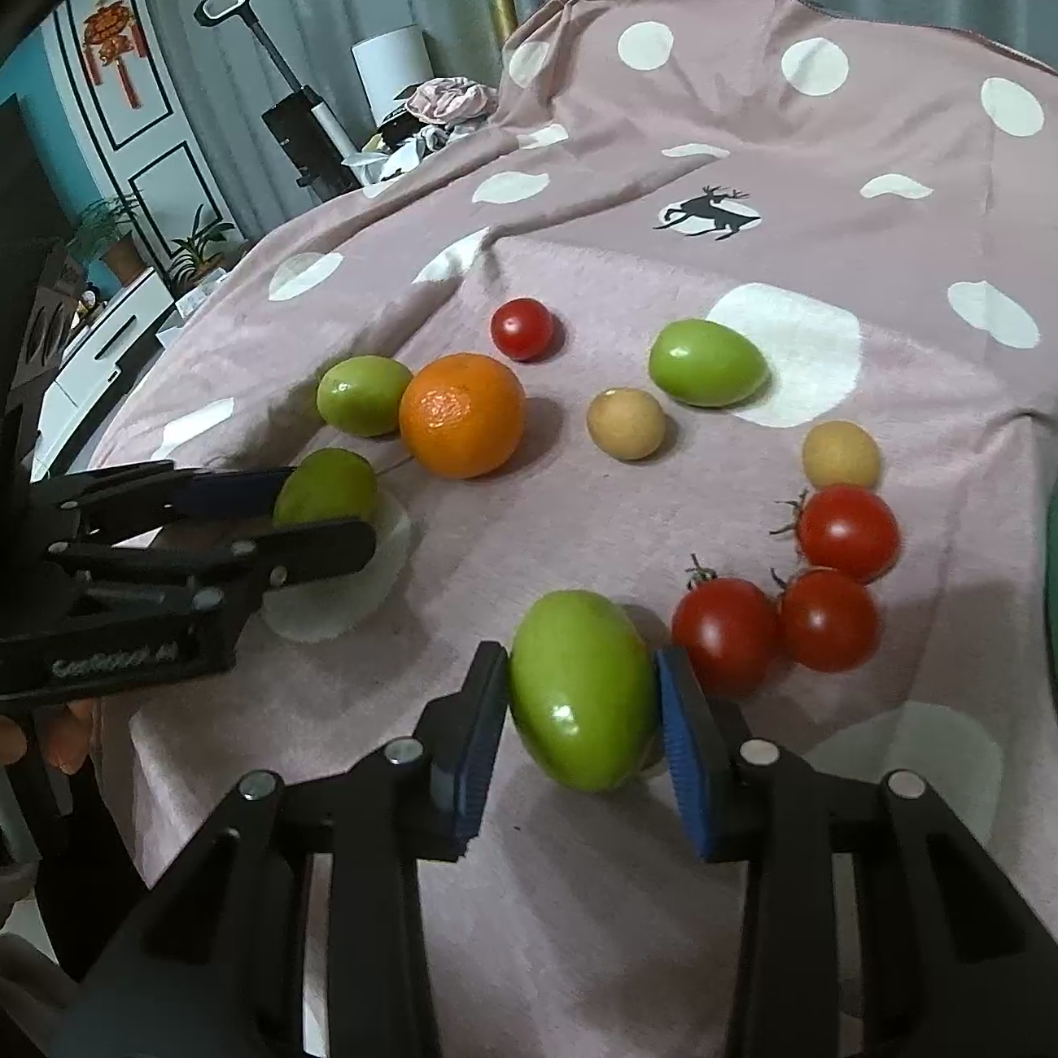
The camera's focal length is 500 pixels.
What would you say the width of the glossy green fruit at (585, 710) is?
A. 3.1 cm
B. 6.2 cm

A

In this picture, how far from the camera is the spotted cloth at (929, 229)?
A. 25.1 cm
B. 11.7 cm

A

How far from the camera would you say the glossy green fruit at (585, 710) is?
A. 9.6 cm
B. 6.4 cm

A

